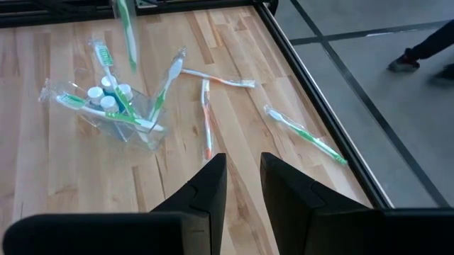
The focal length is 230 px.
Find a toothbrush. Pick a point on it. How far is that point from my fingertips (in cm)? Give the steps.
Where the fingertips would meet: pixel (247, 165), depth: about 10.9 cm
Toothbrush: pixel (294, 126), depth: about 47.9 cm
Forward = object depth - fingertip depth = 47.9 - 10.9 = 37.0 cm
Right of the fingertips: about 13.1 cm
Down from the fingertips: about -1.8 cm
Straight-line distance = sqrt(forward^2 + right^2 + down^2) = sqrt(37.0^2 + 13.1^2 + (-1.8)^2) = 39.3 cm
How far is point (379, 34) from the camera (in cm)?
213.2
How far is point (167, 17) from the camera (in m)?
0.615
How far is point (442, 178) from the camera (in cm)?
147.1
